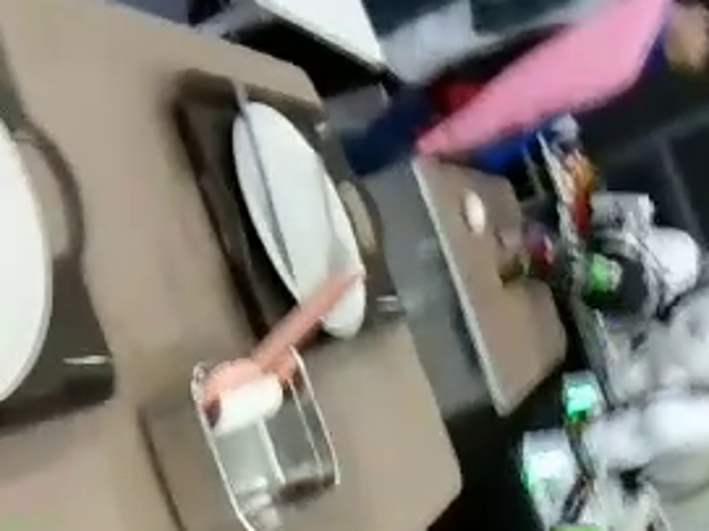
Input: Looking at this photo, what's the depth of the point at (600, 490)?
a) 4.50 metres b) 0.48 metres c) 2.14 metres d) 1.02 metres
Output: c) 2.14 metres
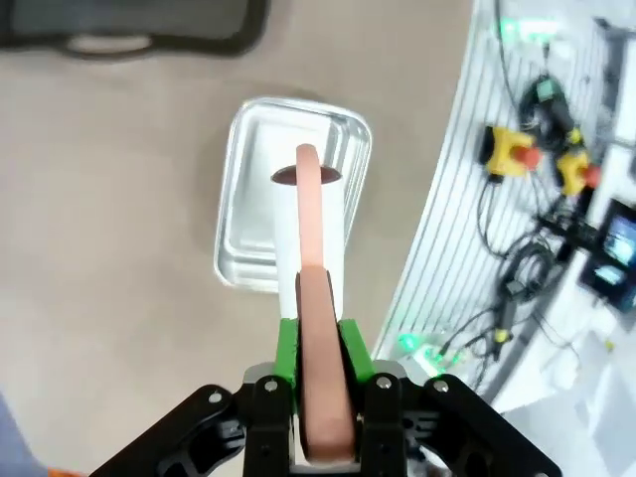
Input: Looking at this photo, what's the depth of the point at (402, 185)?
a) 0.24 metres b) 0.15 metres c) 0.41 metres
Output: c) 0.41 metres
